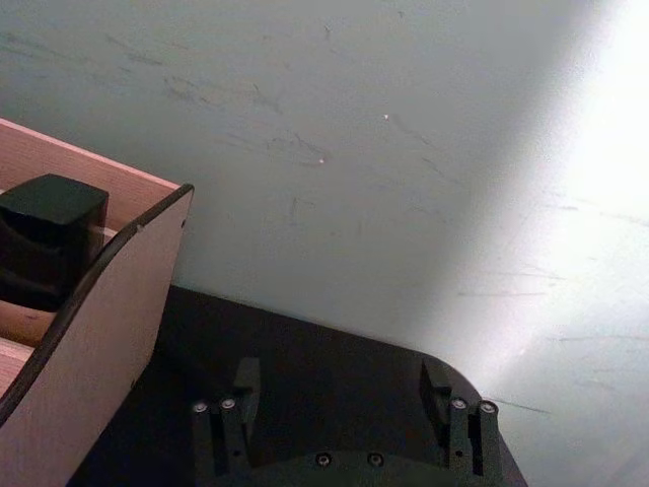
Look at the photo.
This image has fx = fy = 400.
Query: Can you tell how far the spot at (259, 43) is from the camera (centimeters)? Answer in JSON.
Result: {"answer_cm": 29.0}
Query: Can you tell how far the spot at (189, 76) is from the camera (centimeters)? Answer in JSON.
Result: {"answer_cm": 29.8}
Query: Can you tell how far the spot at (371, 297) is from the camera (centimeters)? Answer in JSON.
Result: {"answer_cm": 39.5}
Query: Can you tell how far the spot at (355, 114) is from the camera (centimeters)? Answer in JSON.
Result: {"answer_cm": 31.5}
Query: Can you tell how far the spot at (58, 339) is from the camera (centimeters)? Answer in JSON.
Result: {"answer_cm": 13.4}
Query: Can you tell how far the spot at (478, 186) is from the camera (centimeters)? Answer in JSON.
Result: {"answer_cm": 34.6}
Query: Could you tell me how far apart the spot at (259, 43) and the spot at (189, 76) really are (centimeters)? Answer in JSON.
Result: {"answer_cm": 5.8}
